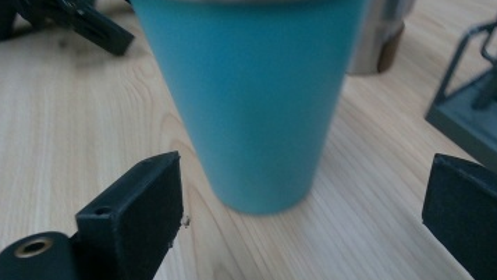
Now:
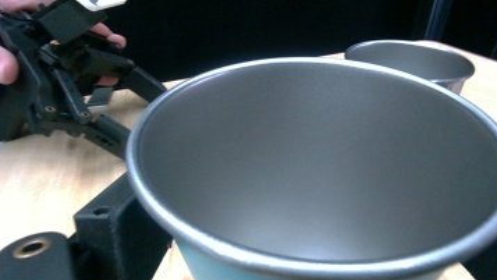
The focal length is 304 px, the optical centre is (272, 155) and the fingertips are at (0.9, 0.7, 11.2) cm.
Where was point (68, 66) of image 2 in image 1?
out of view
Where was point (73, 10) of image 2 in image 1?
out of view
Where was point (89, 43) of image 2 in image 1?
out of view
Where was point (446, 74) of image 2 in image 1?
out of view
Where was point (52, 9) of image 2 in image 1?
out of view
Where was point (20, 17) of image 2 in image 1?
out of view
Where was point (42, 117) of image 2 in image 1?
[31, 3]
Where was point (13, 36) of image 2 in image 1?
out of view
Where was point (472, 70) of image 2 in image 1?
out of view
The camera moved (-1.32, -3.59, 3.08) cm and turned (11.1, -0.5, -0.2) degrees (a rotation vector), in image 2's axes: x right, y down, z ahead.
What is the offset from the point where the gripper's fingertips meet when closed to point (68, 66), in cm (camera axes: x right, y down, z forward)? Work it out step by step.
In image 1: out of view, so can't triangulate
Estimated depth ≈ 22.7 cm
Right of the camera ≈ -15.4 cm
Down from the camera ≈ -6.8 cm
Offset = (right, down, depth) − fingertips = (-15.4, -6.8, 22.7) − (0.9, 0.7, 11.2) = (-16.3, -7.5, 11.5) cm
Would closing now pinch that exact spot? no
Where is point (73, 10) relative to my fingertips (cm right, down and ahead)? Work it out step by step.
In image 1: out of view, so can't triangulate
Estimated depth ≈ 20.9 cm
Right of the camera ≈ -13.9 cm
Down from the camera ≈ -10.1 cm
Offset = (right, down, depth) − fingertips = (-13.9, -10.1, 20.9) − (0.9, 0.7, 11.2) = (-14.8, -10.8, 9.7) cm
Would closing now pinch that exact spot? no
